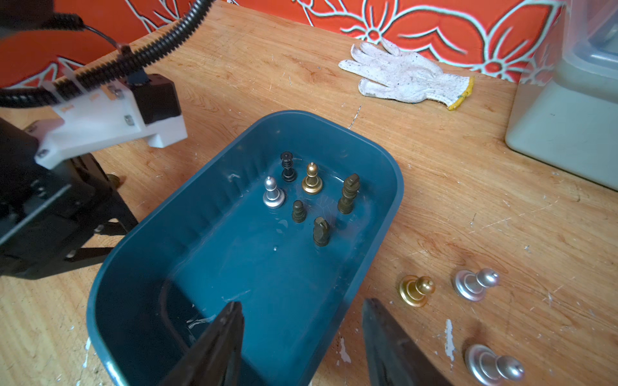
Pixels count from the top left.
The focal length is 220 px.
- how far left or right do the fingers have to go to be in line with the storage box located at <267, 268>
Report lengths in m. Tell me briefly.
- 0.037 m left to line up with the storage box.
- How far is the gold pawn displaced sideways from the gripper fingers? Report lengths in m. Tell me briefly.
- 0.094 m right, approximately.
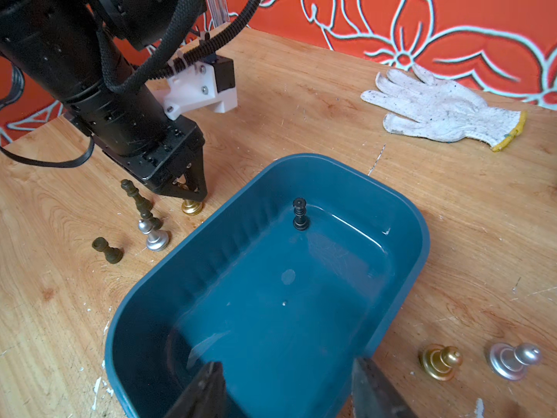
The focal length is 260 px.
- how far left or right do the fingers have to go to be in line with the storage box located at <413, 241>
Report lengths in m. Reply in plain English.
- 0.106 m right to line up with the storage box located at <413, 241>.
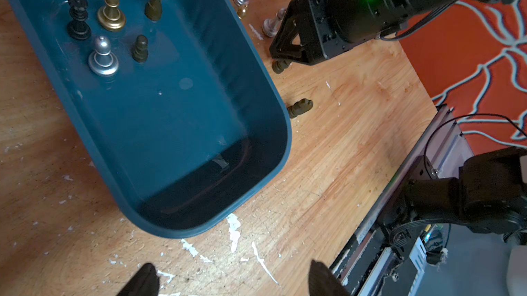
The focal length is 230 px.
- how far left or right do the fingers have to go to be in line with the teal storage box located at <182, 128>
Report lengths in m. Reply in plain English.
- 0.050 m left to line up with the teal storage box.
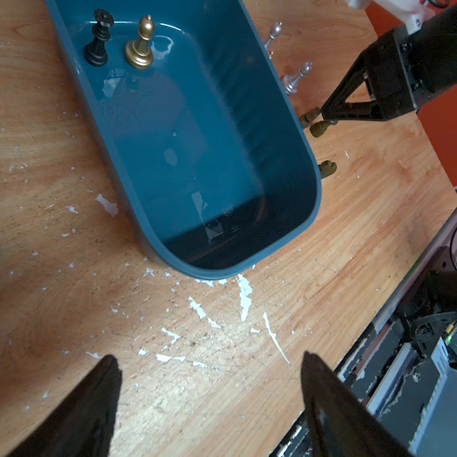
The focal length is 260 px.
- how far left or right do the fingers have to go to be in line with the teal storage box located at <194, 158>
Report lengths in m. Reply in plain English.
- 0.013 m left to line up with the teal storage box.
